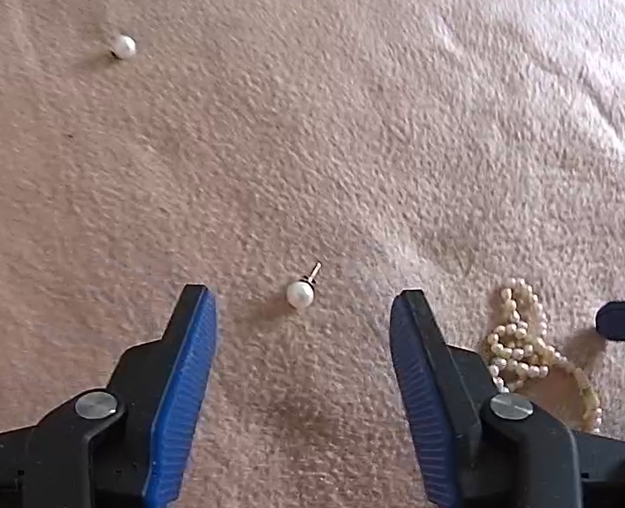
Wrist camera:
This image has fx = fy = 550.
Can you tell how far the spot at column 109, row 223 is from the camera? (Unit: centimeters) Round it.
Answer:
17 centimeters.
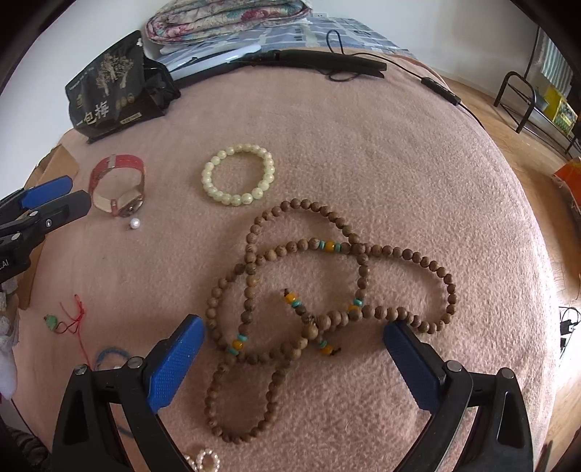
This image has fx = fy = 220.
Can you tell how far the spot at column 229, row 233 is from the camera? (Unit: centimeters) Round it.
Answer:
14 centimeters.
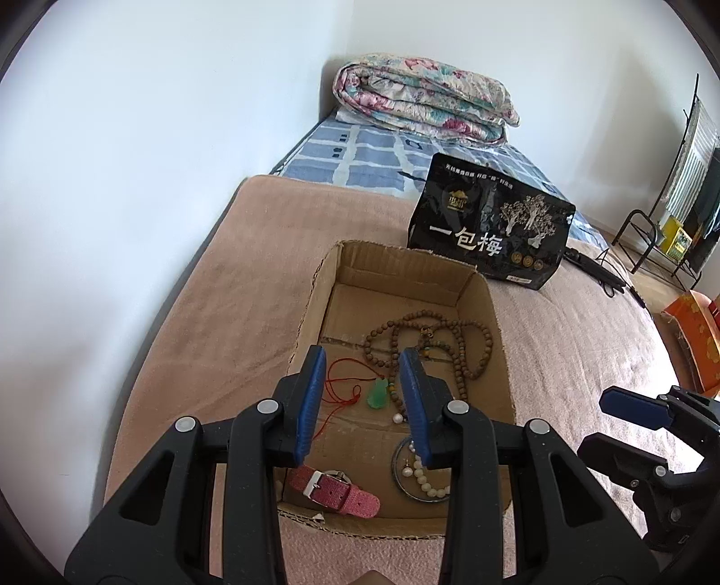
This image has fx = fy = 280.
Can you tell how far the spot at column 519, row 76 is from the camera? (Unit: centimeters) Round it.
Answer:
103 centimeters.
